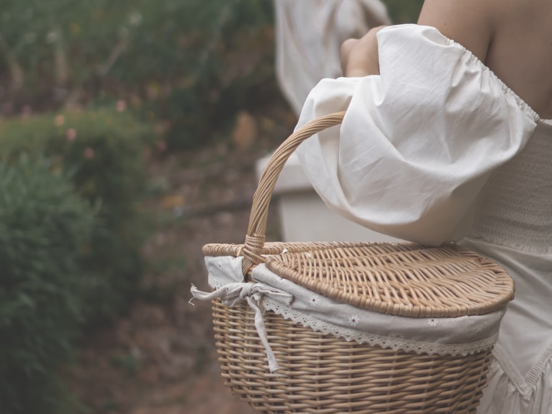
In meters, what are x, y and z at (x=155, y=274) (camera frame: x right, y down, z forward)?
(-0.92, 0.52, 5.63)

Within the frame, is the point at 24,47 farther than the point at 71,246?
Yes

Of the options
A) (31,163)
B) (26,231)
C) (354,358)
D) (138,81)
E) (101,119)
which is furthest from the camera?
(138,81)

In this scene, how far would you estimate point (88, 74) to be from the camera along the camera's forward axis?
29.4ft

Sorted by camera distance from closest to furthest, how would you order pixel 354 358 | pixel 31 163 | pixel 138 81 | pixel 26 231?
pixel 354 358 < pixel 26 231 < pixel 31 163 < pixel 138 81

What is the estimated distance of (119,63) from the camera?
8.76 metres

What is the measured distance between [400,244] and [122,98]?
25.5ft

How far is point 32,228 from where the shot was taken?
3.26 m

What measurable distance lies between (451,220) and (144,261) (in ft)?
13.5

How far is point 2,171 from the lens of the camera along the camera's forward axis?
3459 mm

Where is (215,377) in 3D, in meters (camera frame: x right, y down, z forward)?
(-0.38, 1.07, 4.61)

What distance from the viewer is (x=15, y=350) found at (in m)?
3.09

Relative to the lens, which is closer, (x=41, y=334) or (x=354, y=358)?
(x=354, y=358)

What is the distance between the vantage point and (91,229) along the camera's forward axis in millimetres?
4374

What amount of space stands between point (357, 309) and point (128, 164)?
3.86 meters

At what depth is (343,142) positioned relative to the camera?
1.48m

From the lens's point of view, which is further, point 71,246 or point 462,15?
point 71,246

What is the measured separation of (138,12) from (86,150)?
4.75 m

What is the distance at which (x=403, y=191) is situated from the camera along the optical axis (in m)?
1.47

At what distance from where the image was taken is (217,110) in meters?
8.67

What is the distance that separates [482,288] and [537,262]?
0.33 m

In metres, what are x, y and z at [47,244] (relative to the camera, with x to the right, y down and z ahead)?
(-1.05, 0.17, 3.41)

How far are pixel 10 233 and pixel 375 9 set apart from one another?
1990 millimetres
